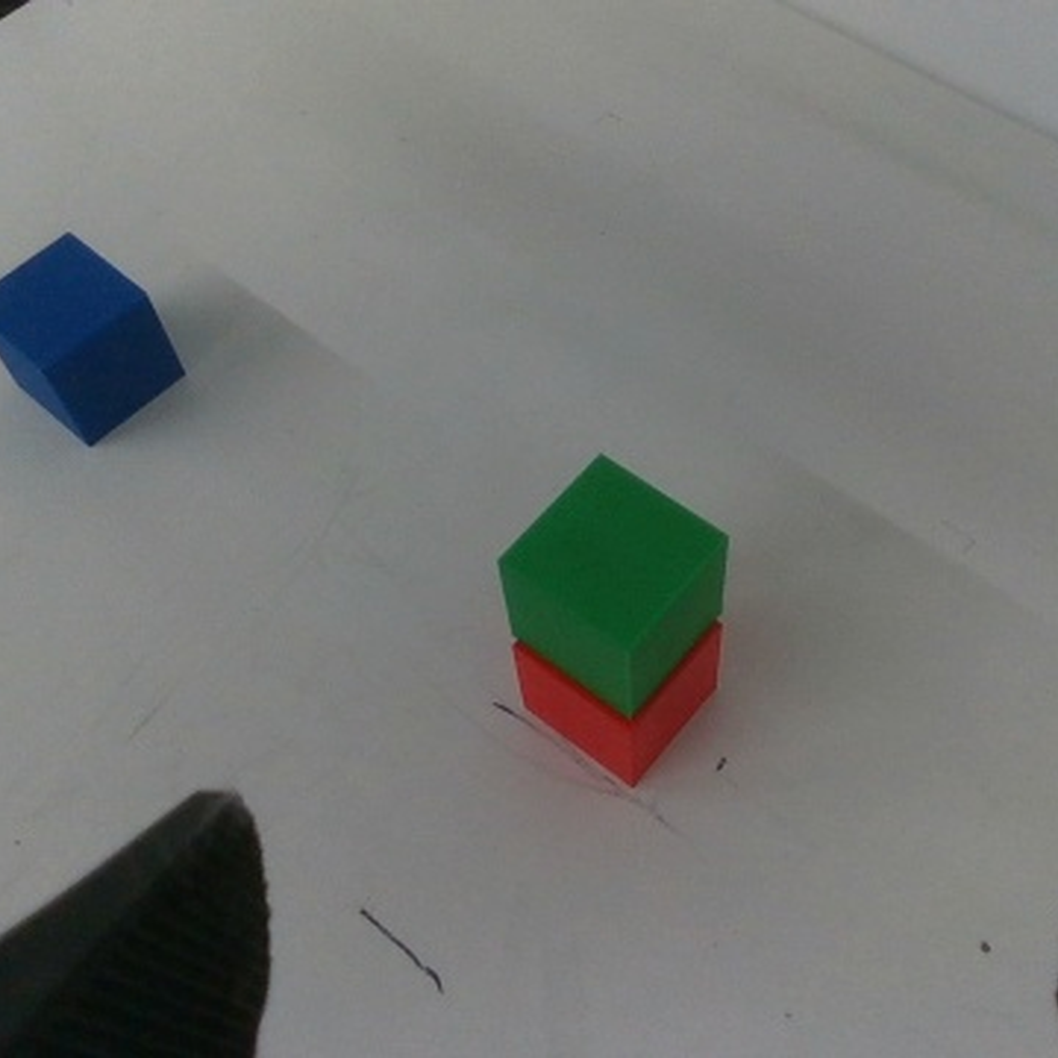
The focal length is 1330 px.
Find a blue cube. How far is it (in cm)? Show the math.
Position in the image: (74, 339)
Opposite edges: (24, 263), (137, 413)
Span in the image = sqrt((137 - 24)^2 + (413 - 263)^2) = 188 px
Physical span ≈ 7.1 cm
Depth = focal length * physical span / span in the image = 1330 * 7.1 / 188 = 50.2 cm
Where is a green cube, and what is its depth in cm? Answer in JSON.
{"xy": [606, 583], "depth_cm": 38.4}
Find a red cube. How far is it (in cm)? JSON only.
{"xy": [615, 706], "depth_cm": 42.4}
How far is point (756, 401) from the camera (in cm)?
54.5
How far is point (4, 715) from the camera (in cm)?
49.2
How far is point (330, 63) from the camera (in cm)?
64.9
